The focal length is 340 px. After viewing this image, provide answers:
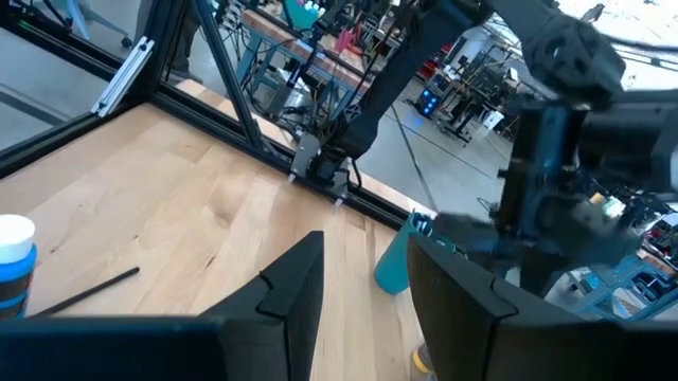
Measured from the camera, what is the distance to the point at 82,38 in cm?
62.4

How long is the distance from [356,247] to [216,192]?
25.6cm

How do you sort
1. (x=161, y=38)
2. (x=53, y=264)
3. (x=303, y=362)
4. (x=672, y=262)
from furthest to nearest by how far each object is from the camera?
(x=672, y=262)
(x=161, y=38)
(x=53, y=264)
(x=303, y=362)

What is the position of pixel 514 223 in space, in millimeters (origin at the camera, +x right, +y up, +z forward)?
(160, -33, 309)

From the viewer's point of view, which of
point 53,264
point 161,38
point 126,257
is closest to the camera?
point 53,264

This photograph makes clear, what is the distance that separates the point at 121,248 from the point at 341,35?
7.042 feet

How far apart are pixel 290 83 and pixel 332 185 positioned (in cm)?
255.6

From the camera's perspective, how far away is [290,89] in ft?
10.09

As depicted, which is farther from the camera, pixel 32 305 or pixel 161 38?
pixel 161 38

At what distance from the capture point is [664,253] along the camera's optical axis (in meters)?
2.72

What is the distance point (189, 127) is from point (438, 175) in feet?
12.55

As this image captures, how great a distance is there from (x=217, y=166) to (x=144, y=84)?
0.652ft

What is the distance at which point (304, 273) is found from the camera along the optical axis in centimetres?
7.5

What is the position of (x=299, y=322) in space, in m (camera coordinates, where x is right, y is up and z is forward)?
(-0.008, -0.027, 0.068)

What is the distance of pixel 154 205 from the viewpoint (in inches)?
17.50

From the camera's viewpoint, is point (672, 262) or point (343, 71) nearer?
point (343, 71)

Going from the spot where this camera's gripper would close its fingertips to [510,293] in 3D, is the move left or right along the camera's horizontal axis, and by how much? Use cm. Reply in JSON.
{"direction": "right", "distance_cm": 2.3}

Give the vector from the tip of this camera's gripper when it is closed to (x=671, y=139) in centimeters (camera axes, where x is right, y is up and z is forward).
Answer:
(21.0, 5.1, 11.7)

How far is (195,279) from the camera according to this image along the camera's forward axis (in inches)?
15.44

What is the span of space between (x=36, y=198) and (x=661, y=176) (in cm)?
55.7

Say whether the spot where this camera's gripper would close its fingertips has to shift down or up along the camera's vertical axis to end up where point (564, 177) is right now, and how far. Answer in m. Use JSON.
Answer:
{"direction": "up", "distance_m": 0.027}

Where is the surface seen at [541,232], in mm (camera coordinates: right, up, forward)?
(180, -39, 301)

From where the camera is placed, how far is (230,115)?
0.71 m

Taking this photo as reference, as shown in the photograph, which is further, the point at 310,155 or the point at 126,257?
the point at 310,155

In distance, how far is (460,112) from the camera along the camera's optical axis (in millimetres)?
5326

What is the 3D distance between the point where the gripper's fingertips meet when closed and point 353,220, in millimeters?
573

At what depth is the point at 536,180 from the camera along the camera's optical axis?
0.30m
